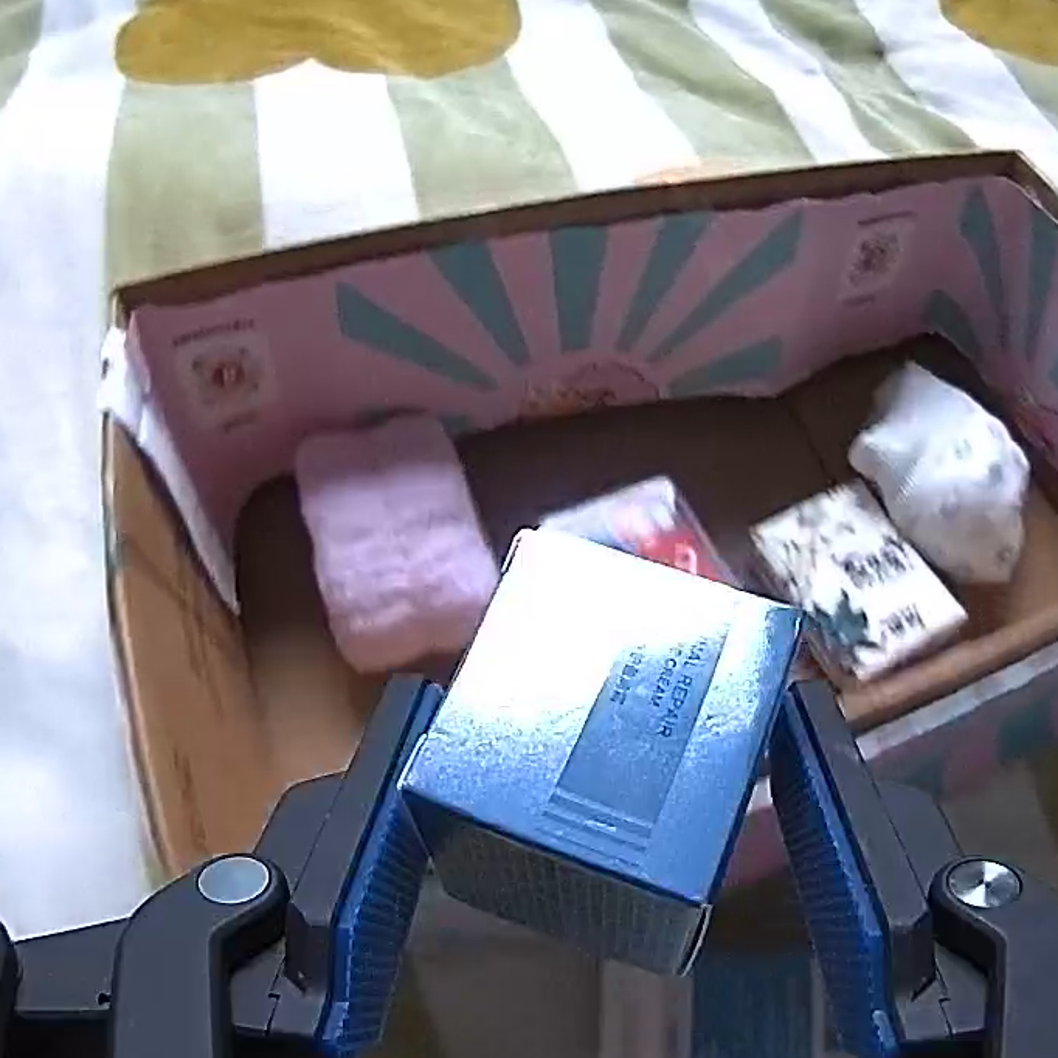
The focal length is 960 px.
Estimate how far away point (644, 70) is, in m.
0.52
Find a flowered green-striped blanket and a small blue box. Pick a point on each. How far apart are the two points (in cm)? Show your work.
Flowered green-striped blanket: at (106, 96), depth ≈ 43.0 cm
Small blue box: at (579, 776), depth ≈ 10.1 cm
Gap in the image plane ≈ 36.5 cm
Depth gap = 43.0 - 10.1 = 32.9 cm
Distance = sqrt(gap in the image plane^2 + depth gap^2) = sqrt(36.5^2 + 32.9^2) = 49.1 cm
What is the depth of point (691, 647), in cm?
11.2
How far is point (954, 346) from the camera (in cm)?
38.3
